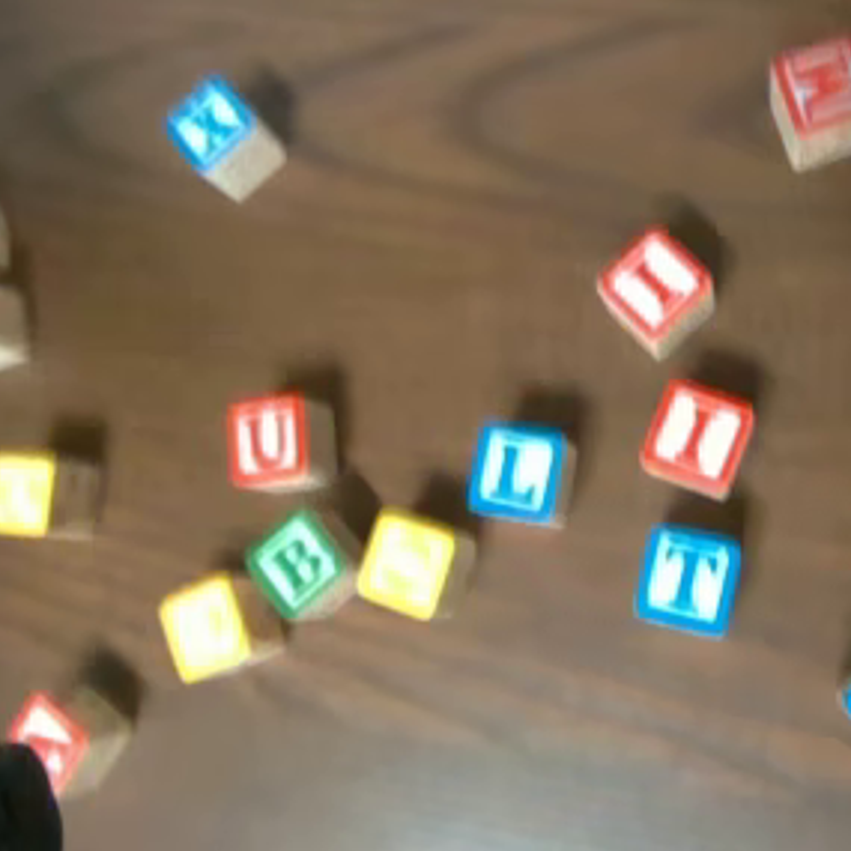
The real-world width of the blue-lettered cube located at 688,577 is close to 3 centimeters.
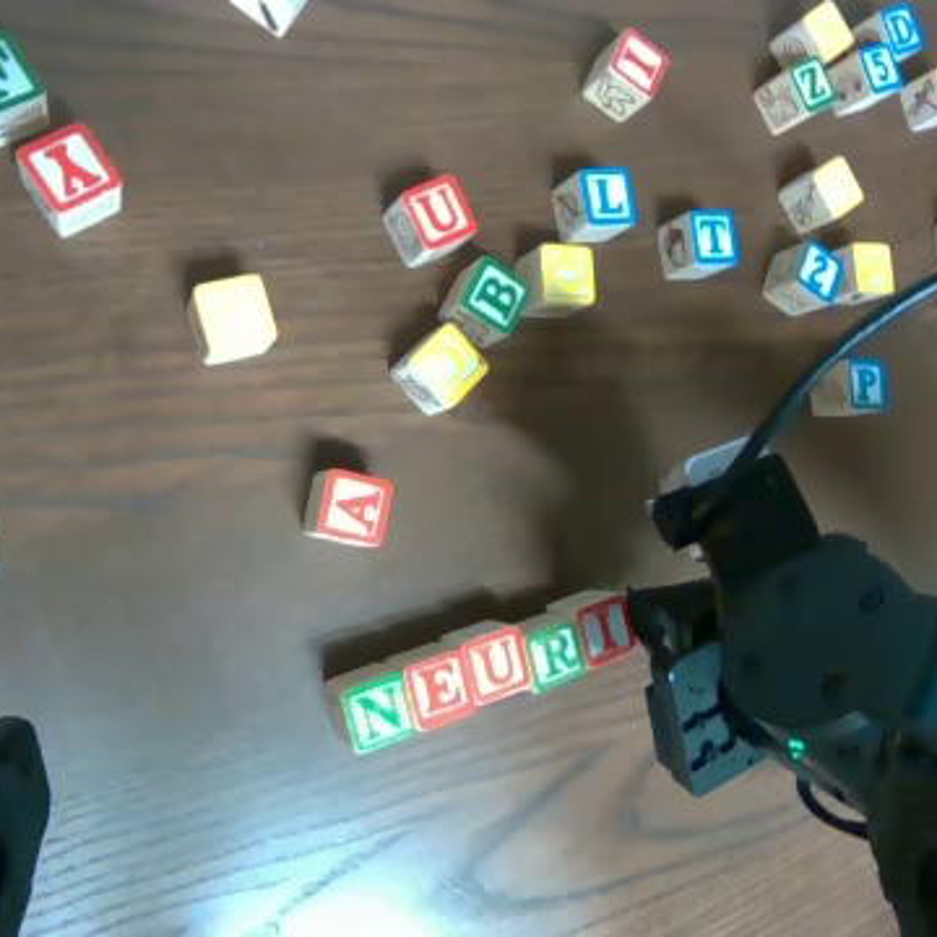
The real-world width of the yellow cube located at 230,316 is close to 3 centimeters.
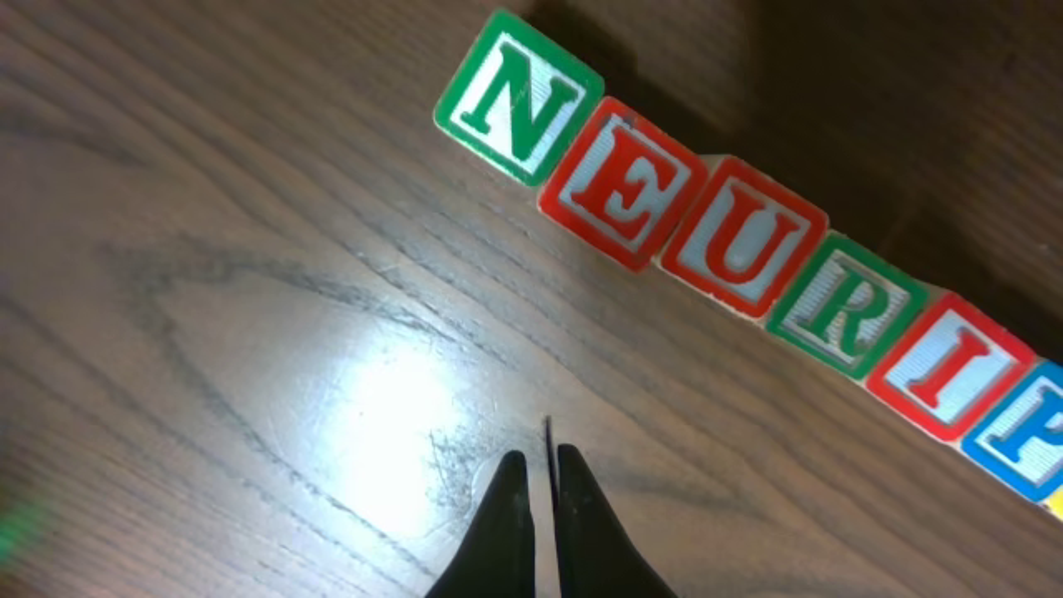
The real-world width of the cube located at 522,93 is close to 3 centimeters.
